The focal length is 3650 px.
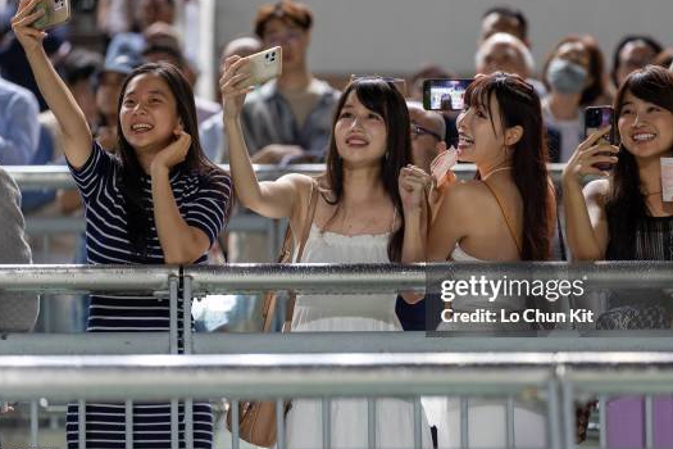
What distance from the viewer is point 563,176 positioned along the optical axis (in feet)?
42.7

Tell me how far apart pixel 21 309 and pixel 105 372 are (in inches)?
169

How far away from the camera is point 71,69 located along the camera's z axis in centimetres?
2252

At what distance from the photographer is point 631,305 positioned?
11817mm

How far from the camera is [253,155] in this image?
18.9 m

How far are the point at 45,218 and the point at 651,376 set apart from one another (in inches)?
363

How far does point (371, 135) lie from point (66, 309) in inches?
150

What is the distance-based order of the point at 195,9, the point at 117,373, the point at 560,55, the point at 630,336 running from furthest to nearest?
1. the point at 195,9
2. the point at 560,55
3. the point at 630,336
4. the point at 117,373

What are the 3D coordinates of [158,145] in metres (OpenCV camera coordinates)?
(-0.66, -0.29, 13.50)

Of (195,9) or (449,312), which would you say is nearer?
(449,312)

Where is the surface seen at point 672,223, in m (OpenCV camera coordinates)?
(1.19, 0.00, 12.92)

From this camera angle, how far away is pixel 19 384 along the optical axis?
810 cm

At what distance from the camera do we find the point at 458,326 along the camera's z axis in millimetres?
11804

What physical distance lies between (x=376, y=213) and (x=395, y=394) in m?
5.05

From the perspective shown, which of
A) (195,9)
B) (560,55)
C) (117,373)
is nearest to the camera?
(117,373)

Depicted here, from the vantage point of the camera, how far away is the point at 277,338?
11.3m

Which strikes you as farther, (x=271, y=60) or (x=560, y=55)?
(x=560, y=55)

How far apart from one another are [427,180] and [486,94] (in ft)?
1.81

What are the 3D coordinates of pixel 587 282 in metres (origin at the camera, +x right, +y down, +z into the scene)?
(0.79, 0.18, 11.48)

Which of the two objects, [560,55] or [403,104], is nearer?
[403,104]

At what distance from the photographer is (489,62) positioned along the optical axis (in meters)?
20.0

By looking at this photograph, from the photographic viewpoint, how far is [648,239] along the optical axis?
12.9m

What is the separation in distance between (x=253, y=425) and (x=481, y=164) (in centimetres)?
205
